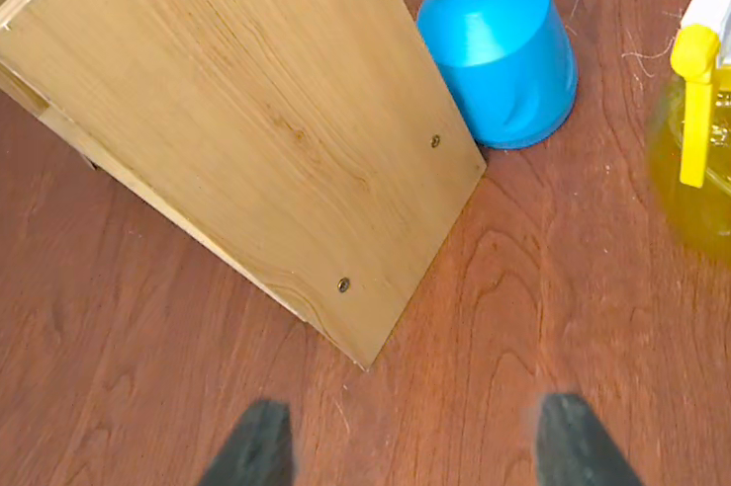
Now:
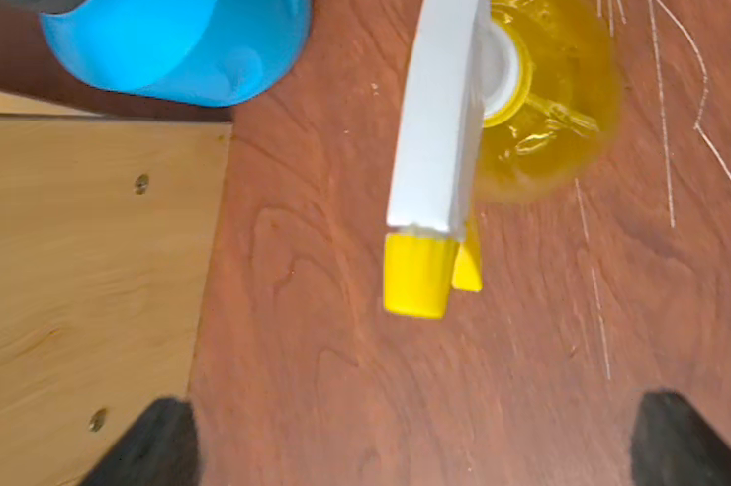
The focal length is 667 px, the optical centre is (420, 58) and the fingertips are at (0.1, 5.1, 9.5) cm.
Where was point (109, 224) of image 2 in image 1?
[411, 147]
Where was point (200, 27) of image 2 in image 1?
[516, 45]
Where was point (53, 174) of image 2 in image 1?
[409, 79]
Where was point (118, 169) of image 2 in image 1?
[431, 116]
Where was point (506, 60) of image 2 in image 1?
out of view
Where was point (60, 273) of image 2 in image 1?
[383, 147]
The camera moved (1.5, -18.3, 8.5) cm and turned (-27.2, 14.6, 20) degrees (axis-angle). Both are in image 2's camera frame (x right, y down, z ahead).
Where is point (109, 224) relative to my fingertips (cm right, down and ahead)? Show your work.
Match in image 1: (411, 147)
Lens distortion: small
With the camera's turn undone = (411, 147) rotated by (27.2, -14.6, -20) degrees = (207, -147)
Disparity in y = -147 - 224 = -371 px
Pixels from centre = -147 - 58 = -205 px
Depth = (focal length · move down - pixels from centre · move ahead) / disparity = (667 · (-18.3) - (-205) · 8.5) / (-371) = (-12206.1 - (-1742.5)) / (-371) = -10463.6 / (-371) = 28.2 cm
Right of the camera ≈ -13.2 cm
Down from the camera ≈ 6.6 cm
Offset = (right, down, depth) - fingertips = (-13.2, 6.6, 28.2) - (0.1, 5.1, 9.5) = (-13.3, 1.5, 18.7) cm
Is that point where the fingertips would close? no
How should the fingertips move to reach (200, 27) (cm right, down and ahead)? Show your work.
Match in image 1: (516, 45)
Lens distortion: small
With the camera's turn undone = (516, 45) rotated by (27.2, -14.6, -20) degrees = (273, -302)
Disparity in y = -302 - 27 = -329 px
Pixels from centre = -302 - 58 = -360 px
Depth = (focal length · move down - pixels from centre · move ahead) / disparity = (667 · (-18.3) - (-360) · 8.5) / (-329) = (-12206.1 - (-3060)) / (-329) = -9146.1 / (-329) = 27.8 cm
Right of the camera = (x - centre x) · depth / focal length = (200 - 420) · 27.8 / 667 = -9.2 cm
Down from the camera = (y - centre y) · depth / focal length = (27 - 58) · 27.8 / 667 = -1.3 cm
Offset = (right, down, depth) - fingertips = (-9.2, -1.3, 27.8) - (0.1, 5.1, 9.5) = (-9.3, -6.4, 18.3) cm
Is that point where the fingertips would close? no
